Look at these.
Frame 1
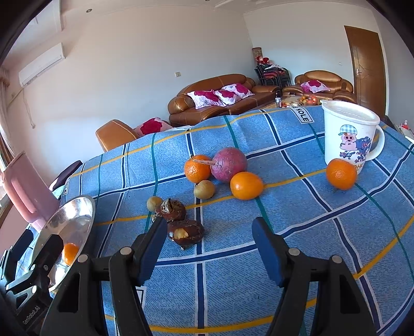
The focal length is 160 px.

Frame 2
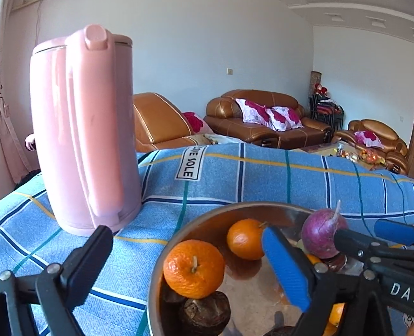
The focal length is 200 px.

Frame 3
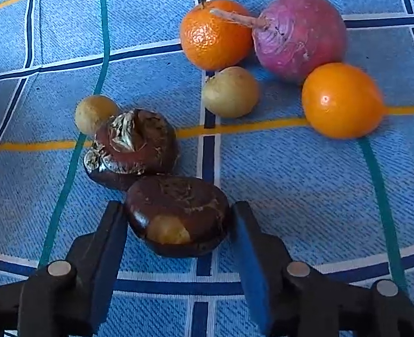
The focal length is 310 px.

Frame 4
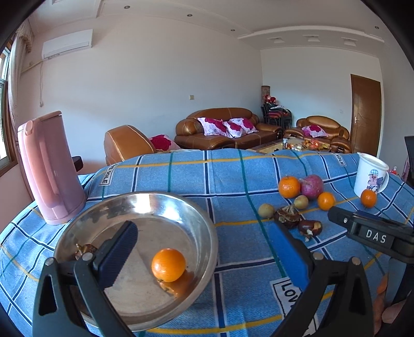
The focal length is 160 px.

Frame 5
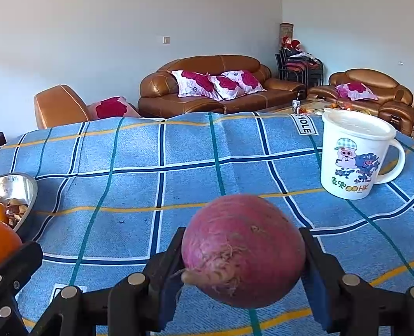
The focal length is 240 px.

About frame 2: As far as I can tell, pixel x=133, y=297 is 13.3 cm from the camera.
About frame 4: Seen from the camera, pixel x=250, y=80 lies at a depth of 342.0 cm.
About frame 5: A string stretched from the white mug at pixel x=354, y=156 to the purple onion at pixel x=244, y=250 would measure 22.5 cm.
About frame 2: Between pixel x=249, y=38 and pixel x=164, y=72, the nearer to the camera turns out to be pixel x=164, y=72.
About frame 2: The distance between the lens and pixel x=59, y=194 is 16.9 cm.
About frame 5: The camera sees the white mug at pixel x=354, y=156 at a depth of 23.5 cm.
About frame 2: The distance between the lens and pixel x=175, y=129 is 109.6 cm.
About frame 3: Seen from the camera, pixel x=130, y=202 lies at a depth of 11.3 cm.
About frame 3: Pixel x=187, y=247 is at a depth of 10.4 cm.
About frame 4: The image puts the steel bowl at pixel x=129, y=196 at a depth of 26.2 cm.
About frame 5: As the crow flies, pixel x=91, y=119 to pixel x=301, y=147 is 119.9 cm.
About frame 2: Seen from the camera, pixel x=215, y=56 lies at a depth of 238.4 cm.
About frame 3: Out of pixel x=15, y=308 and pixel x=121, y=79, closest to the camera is pixel x=15, y=308.
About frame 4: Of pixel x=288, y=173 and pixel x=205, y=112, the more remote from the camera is pixel x=205, y=112.
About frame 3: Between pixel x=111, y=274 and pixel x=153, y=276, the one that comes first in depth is pixel x=111, y=274.
